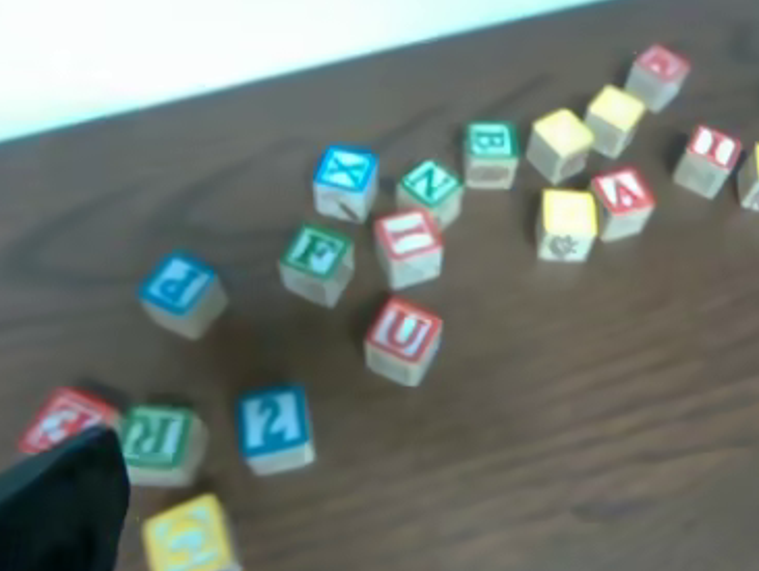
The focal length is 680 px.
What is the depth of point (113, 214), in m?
0.404
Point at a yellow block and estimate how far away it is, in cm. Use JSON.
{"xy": [185, 540], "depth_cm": 28.0}
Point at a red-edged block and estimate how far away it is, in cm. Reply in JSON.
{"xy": [716, 146], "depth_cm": 43.0}
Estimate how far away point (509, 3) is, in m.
0.522
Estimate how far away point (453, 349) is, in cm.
37.0
